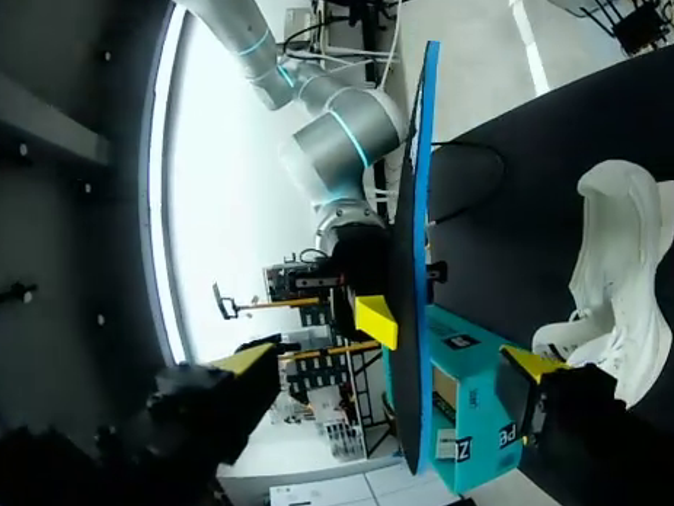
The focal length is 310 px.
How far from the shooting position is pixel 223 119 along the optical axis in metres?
2.94

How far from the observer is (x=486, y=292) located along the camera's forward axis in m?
0.55

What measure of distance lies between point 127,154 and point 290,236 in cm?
204.1

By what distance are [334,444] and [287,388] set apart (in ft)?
3.16

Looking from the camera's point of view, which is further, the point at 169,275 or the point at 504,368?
the point at 169,275

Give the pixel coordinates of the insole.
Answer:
(414, 252)

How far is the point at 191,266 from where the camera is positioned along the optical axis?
3058mm

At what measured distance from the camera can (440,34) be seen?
1.74 m

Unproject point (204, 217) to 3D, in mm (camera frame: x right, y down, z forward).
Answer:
(-1413, -361, 3025)

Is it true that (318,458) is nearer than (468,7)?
No

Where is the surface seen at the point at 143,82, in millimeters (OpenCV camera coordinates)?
(-2228, -1807, 2490)

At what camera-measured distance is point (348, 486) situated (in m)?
2.75

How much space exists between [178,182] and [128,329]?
1.67 meters

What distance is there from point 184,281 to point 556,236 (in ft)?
11.10

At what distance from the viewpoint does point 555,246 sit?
360 millimetres

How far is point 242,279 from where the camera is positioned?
3.14m

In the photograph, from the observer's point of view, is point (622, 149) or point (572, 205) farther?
point (572, 205)

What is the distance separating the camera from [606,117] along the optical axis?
232 mm
